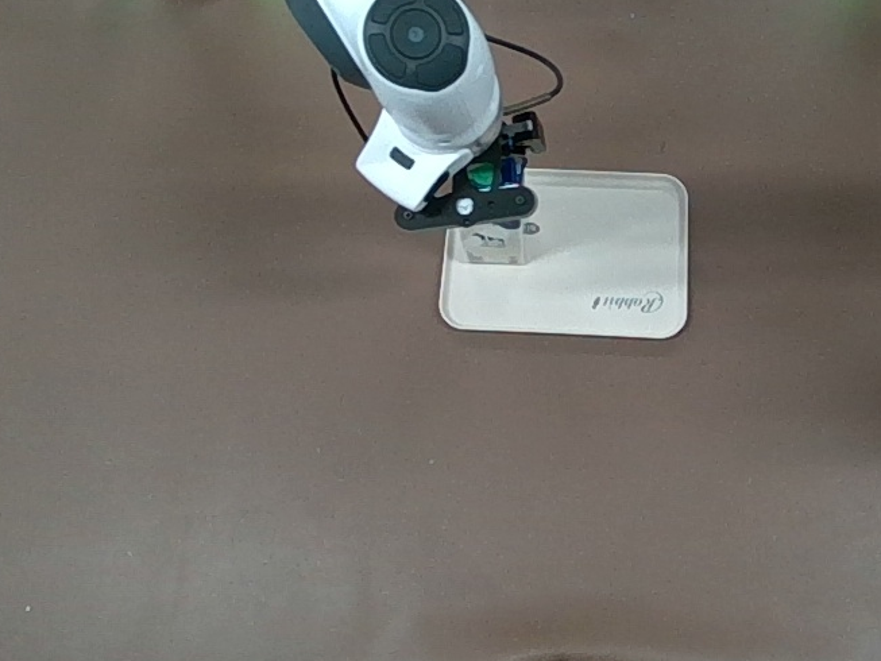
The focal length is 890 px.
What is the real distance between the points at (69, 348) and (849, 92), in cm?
106.2
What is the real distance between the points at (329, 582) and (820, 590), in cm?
54.9
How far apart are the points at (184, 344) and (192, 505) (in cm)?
19.6
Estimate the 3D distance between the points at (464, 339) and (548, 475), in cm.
19.5
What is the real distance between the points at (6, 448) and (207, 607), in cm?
31.8
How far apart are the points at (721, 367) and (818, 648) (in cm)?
32.1
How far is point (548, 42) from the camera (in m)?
1.234
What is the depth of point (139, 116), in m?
1.217
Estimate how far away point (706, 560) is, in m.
0.999
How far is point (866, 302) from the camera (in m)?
1.102
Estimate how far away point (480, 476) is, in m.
1.039
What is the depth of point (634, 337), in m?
1.081
